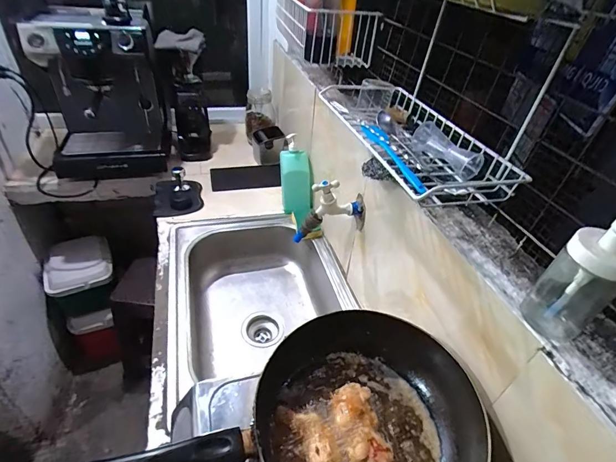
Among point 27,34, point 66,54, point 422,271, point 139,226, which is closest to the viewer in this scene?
point 422,271

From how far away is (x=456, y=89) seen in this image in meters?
0.587

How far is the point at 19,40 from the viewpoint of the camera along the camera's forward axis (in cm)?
109.0

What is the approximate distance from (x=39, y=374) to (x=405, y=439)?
131.9 centimetres

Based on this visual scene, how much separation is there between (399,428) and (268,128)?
1195 mm

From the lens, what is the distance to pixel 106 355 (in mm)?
1450

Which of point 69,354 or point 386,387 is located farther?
point 69,354

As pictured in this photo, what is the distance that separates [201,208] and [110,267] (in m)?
0.501

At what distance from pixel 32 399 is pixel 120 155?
0.846 meters

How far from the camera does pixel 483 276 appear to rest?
456mm

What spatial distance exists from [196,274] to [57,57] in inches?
31.39

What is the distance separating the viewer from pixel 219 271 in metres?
1.065

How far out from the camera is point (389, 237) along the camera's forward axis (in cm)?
68.3

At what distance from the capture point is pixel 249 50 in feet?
4.490

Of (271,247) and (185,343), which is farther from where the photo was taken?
(271,247)

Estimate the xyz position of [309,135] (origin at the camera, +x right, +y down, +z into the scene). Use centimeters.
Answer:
(0.6, -27.8, 104.2)

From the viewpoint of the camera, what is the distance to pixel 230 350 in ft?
2.949

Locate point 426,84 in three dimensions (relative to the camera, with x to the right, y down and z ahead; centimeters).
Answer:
(21.6, -26.7, 65.0)

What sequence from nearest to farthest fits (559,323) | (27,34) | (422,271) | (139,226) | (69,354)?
(559,323)
(422,271)
(27,34)
(69,354)
(139,226)

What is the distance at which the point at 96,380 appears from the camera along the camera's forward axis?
1418 mm

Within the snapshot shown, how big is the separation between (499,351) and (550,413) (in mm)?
81

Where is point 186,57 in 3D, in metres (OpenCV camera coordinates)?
(-0.445, -0.638, 1.309)
